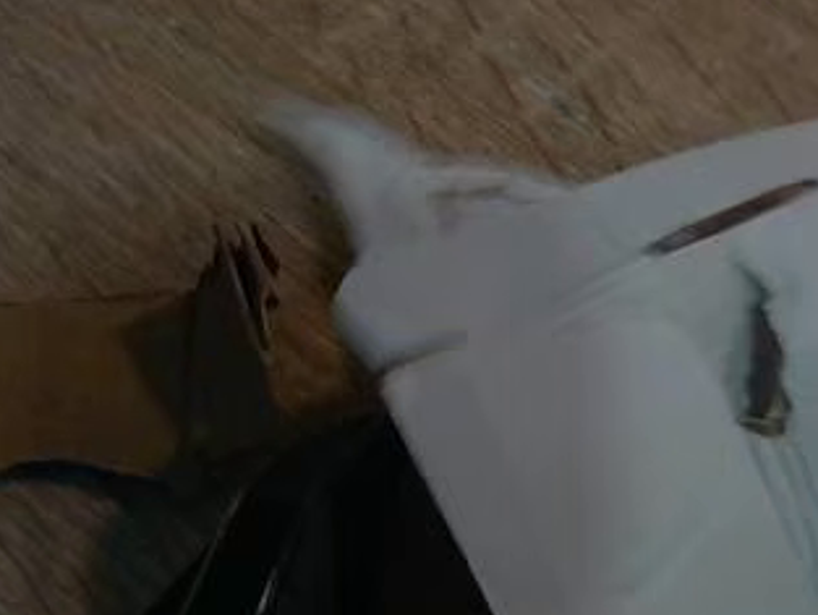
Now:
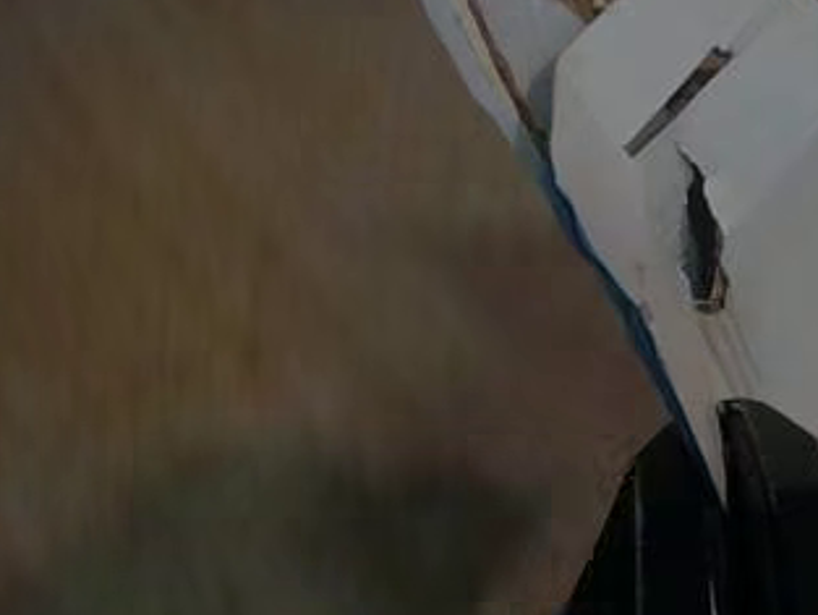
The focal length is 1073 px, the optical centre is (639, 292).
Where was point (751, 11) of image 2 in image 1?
moved
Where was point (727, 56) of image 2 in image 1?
moved
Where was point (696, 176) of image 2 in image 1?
moved
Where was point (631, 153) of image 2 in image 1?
moved
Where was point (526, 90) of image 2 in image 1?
moved
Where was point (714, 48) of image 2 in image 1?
moved
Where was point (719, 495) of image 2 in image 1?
on the gripper
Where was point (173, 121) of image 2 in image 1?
out of view
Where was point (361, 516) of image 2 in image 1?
out of view
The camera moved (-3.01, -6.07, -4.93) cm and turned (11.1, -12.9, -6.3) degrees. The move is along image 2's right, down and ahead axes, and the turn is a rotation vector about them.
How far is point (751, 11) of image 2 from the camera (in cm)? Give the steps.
In image 1: it moved, so can't triangulate
Estimated depth ≈ 14.8 cm
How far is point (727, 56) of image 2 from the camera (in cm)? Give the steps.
In image 1: it moved, so can't triangulate
Estimated depth ≈ 14.1 cm
